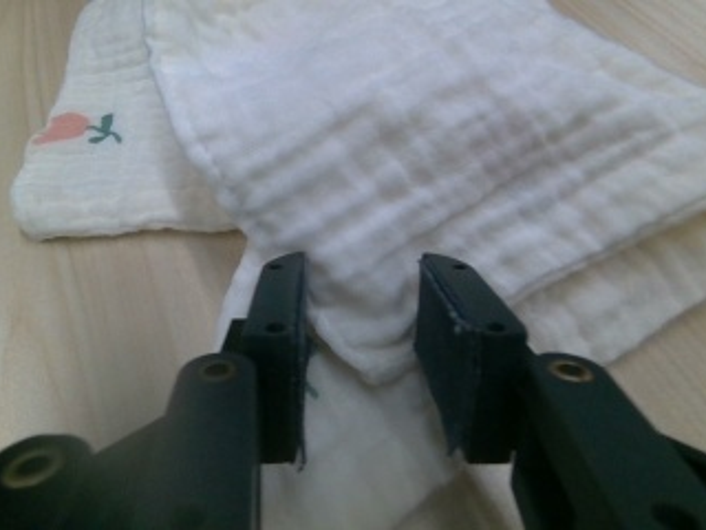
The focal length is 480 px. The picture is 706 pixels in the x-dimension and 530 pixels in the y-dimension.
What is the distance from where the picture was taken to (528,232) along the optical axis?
98 mm

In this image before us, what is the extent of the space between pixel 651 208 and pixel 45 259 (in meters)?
0.15

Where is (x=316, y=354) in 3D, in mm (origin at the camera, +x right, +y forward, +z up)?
(-7, 96, -18)

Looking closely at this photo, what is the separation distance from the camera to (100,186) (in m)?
0.14

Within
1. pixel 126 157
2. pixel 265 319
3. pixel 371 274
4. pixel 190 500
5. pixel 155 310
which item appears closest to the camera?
pixel 190 500

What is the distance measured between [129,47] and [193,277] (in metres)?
0.10

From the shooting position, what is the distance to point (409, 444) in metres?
0.10

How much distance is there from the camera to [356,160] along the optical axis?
0.332 feet

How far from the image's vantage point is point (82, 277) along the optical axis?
12.6 cm

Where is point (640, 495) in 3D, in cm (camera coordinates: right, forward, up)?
(2.9, 5.1, -2.4)

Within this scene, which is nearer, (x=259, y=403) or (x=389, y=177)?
(x=259, y=403)

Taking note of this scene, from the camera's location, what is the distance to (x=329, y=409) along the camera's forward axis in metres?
0.09

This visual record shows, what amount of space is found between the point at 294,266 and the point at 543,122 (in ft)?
0.19

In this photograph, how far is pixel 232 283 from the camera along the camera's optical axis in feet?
0.36

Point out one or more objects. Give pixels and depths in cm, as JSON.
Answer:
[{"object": "cloth", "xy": [429, 142], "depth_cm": 10.1}]

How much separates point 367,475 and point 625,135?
0.284ft

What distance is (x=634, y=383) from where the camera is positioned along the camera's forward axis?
104 mm

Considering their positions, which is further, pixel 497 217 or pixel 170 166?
pixel 170 166
